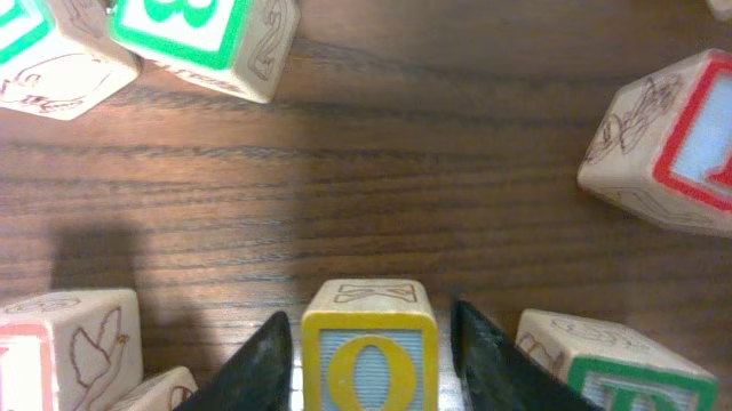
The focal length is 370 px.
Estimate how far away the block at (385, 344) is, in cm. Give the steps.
True size: about 2.9 cm
Edges: (303, 344), (437, 344)
Size in the image = 437 - 303 = 134 px
Depth = focal length * true size / size in the image = 370 * 2.9 / 134 = 8.0 cm
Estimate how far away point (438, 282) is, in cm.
10.9
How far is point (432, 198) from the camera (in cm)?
10.9
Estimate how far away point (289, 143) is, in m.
0.111
